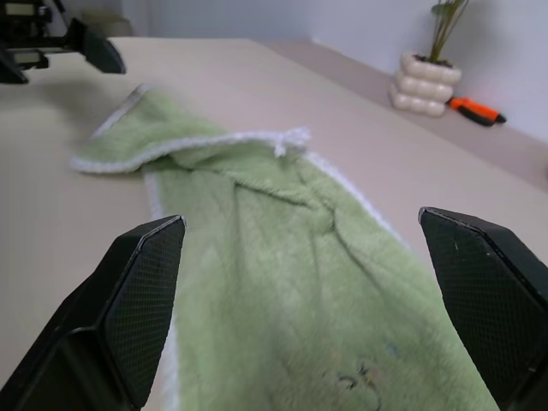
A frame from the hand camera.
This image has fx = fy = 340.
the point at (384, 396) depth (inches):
6.8
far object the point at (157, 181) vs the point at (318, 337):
point at (157, 181)
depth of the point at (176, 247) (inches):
3.8
